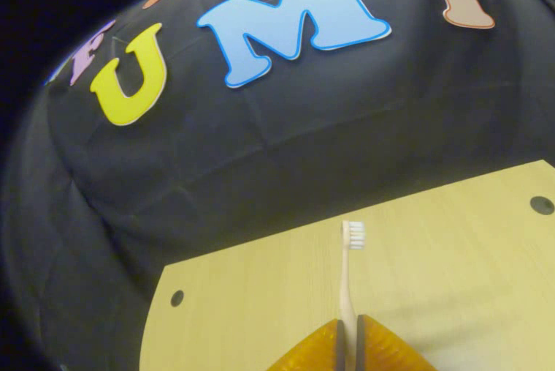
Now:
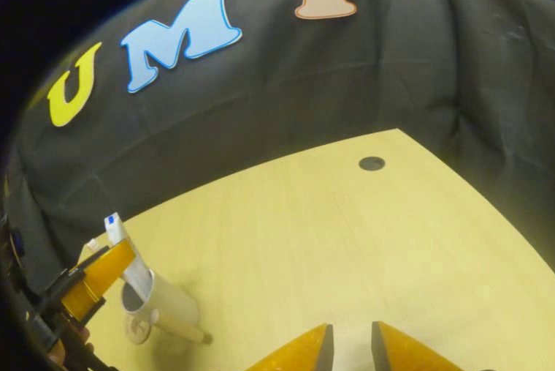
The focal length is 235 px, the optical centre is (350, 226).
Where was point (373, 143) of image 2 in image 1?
[533, 179]
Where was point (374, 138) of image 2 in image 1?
[532, 173]
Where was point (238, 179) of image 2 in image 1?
[395, 211]
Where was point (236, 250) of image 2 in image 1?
[436, 312]
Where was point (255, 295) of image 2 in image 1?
[474, 365]
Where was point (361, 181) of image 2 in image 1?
[543, 226]
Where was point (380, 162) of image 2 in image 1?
[549, 205]
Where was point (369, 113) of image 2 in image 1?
[513, 139]
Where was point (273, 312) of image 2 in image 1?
out of view
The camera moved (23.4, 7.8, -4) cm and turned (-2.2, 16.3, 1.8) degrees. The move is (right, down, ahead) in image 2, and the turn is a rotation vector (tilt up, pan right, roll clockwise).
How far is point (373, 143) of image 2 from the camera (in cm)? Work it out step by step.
In image 1: (533, 179)
Lens distortion: too large to triangulate
Depth ≈ 57.5 cm
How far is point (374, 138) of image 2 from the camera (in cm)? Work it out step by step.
In image 1: (532, 173)
Lens distortion: too large to triangulate
Depth ≈ 59.3 cm
